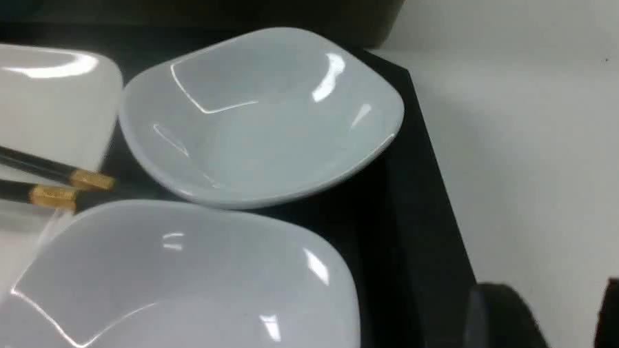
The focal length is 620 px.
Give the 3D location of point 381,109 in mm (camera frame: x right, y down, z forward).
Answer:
(35, -32, 303)

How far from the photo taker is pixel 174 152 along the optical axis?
0.306 m

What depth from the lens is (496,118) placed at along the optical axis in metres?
0.368

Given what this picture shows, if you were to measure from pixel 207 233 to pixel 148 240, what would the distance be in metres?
0.026

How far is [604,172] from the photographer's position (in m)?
0.339

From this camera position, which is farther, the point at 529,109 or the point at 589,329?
the point at 529,109

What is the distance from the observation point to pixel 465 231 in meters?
0.299

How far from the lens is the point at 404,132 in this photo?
305mm

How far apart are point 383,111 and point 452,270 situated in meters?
0.091

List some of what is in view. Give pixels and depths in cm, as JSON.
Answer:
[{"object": "dishes", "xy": [174, 312], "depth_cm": 25.0}]

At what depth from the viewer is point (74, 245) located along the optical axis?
254 millimetres

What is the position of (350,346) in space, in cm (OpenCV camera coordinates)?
(1.5, 6.2, 22.3)

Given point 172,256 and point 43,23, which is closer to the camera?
point 172,256

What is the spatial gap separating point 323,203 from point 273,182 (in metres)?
0.026

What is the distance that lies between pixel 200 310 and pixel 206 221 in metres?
0.036

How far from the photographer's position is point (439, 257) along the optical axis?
247mm

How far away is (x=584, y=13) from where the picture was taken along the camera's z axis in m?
0.476

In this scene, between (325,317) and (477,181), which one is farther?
(477,181)
